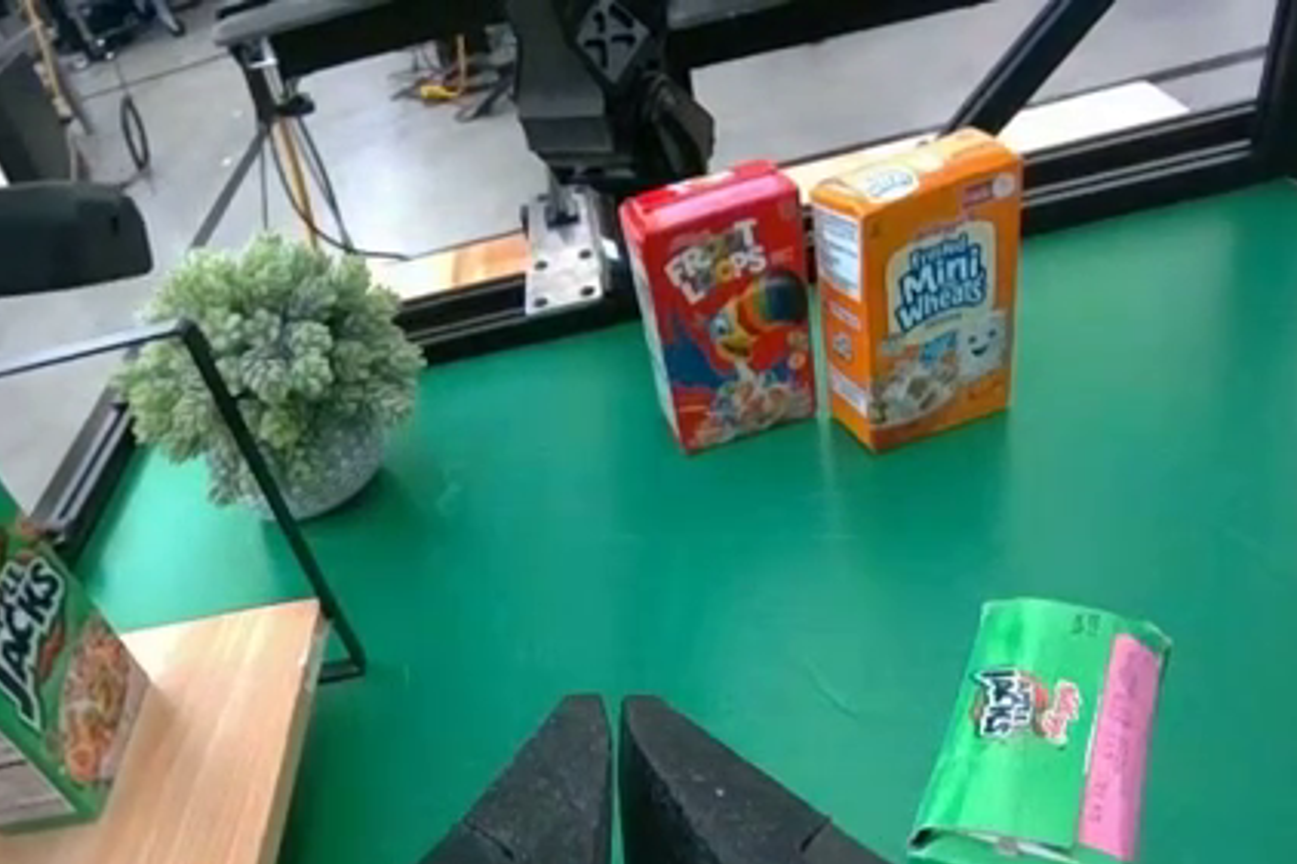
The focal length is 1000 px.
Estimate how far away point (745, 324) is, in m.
0.463
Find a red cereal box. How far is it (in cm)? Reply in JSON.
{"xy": [714, 232], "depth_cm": 43.5}
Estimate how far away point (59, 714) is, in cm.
36.0
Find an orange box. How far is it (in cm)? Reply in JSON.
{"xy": [920, 204], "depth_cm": 39.7}
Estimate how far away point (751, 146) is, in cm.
284.1
